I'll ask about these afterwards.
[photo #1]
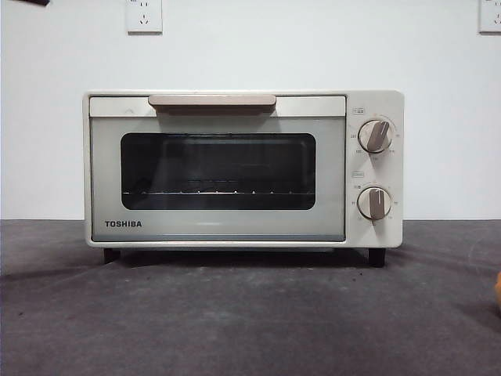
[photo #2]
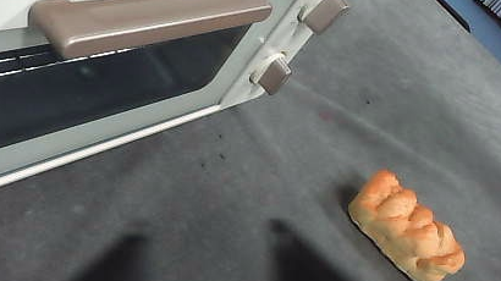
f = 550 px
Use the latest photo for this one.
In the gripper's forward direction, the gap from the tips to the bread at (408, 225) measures 31.2cm.
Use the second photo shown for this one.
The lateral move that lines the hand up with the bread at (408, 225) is 17.1cm to the right.
